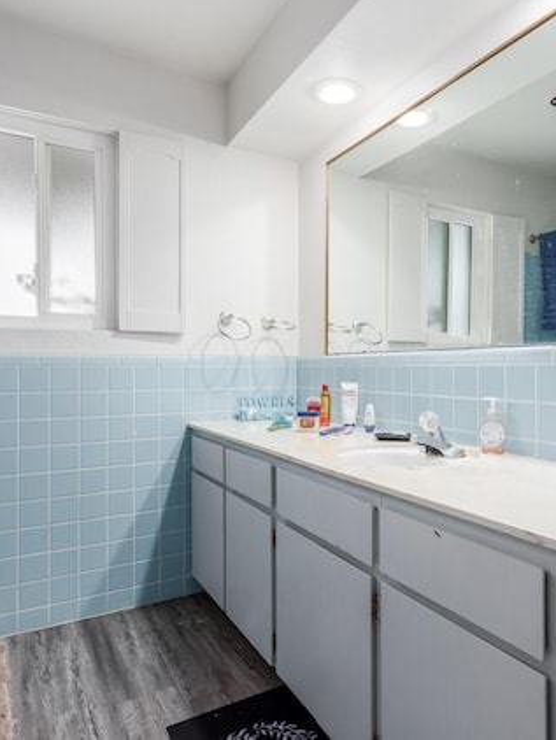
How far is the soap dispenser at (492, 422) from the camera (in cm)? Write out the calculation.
Edge pixels: (492, 397), (492, 454)
Physical size ≈ 18.1 cm
Apparent size = 454 − 397 = 57 px
Focal length ≈ 500 px
Depth = focal length × physical size / apparent size = 500 × 18.1 / 57 = 158.8 cm
